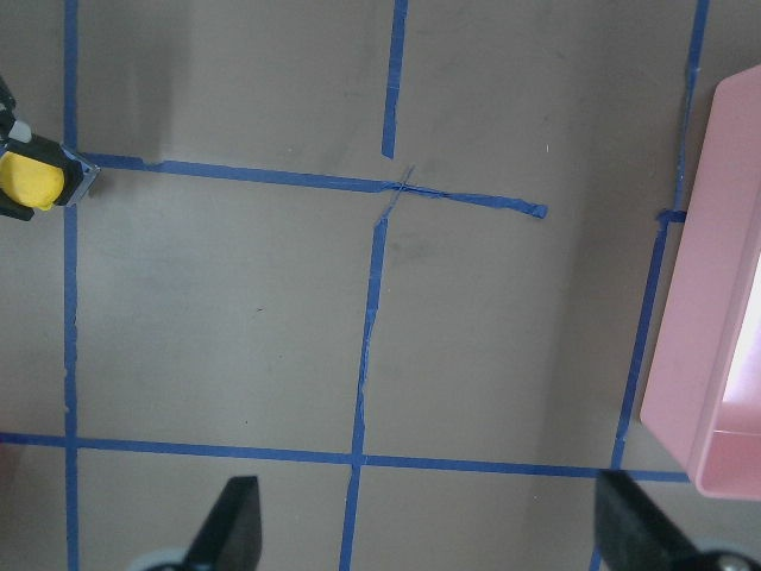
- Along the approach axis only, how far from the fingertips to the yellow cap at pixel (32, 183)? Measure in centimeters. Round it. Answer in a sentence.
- Along where the gripper points, the separation between its tips and the yellow cap at pixel (32, 183) is 20 centimeters.
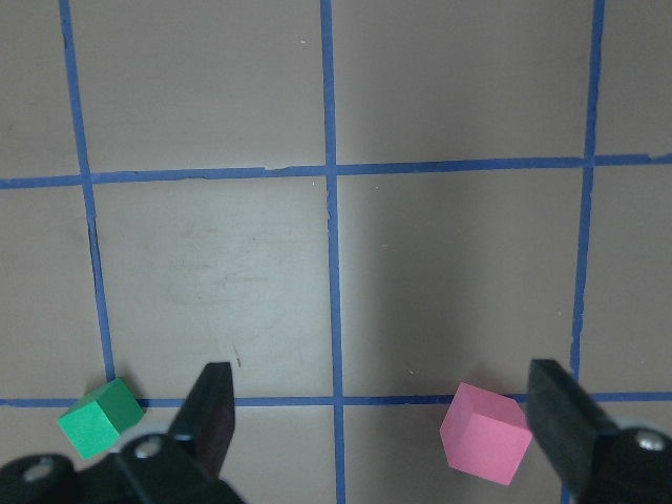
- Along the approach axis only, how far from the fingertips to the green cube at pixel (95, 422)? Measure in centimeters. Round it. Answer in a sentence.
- Along where the gripper points, the separation between its tips and the green cube at pixel (95, 422) is 27 centimeters.
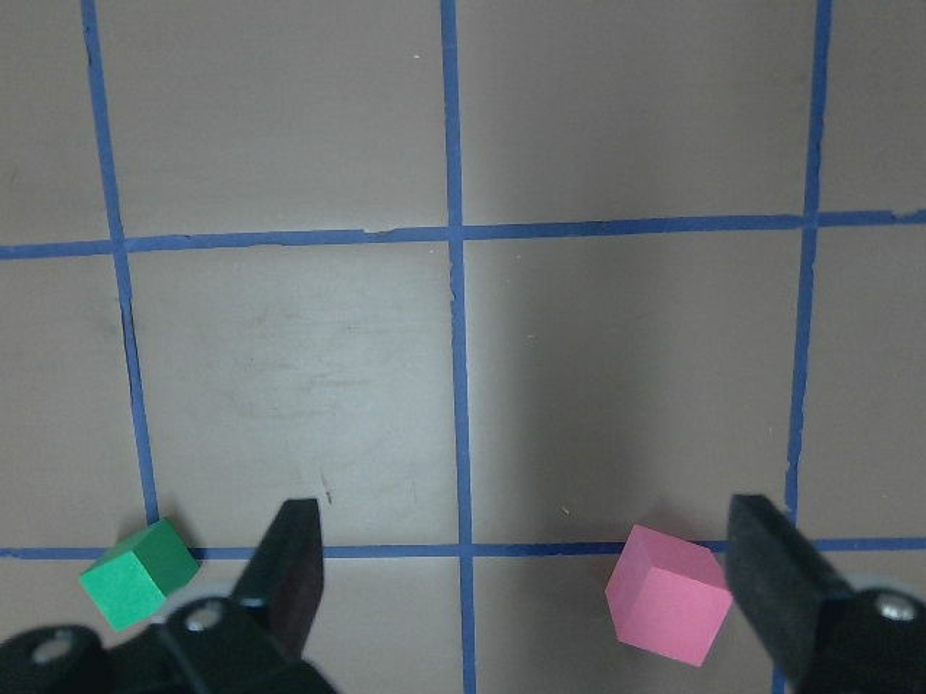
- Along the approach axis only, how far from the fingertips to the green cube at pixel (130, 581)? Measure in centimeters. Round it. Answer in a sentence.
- Along where the gripper points, the separation between its tips and the green cube at pixel (130, 581) is 27 centimeters.
